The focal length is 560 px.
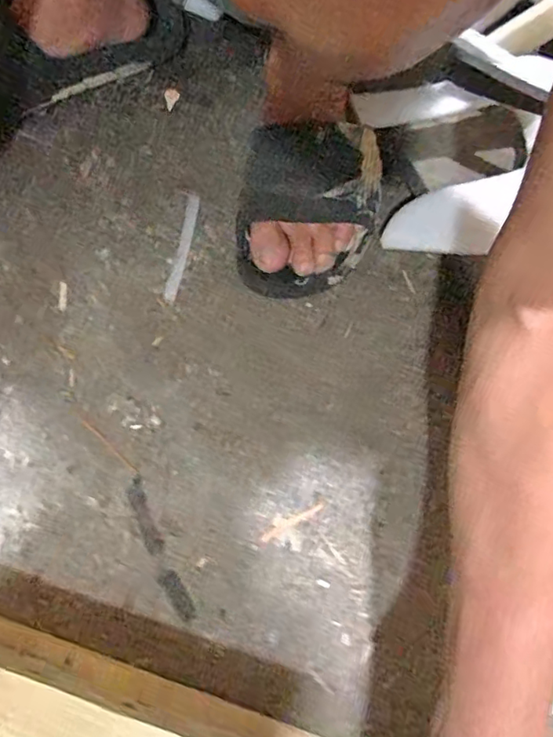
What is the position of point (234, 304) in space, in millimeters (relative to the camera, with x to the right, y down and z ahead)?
(-35, -53, 460)

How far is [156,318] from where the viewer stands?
457 millimetres

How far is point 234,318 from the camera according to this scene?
1.498ft

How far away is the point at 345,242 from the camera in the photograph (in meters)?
0.465

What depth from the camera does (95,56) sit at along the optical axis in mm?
527

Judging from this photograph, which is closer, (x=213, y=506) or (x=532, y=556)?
(x=532, y=556)

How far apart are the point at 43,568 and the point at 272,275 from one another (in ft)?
0.895

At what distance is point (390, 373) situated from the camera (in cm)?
44.7

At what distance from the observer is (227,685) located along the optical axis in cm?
37.1

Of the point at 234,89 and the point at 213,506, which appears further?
the point at 234,89

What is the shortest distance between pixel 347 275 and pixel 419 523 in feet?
0.651

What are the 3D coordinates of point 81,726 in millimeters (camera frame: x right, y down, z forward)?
(-106, 194, 317)

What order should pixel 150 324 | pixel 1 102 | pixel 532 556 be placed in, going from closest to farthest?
1. pixel 532 556
2. pixel 150 324
3. pixel 1 102

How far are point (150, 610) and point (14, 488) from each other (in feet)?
0.436

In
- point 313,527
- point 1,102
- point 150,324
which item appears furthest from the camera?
point 1,102

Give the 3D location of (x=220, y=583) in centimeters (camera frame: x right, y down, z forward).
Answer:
(-3.9, 14.6, 39.5)

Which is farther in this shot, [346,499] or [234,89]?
[234,89]

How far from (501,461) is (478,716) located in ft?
0.340

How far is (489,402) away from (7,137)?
488 millimetres

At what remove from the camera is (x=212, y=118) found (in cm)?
52.2

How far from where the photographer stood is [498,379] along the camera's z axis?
0.266m

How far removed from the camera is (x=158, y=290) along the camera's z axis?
46.6 cm

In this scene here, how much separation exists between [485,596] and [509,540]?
27mm
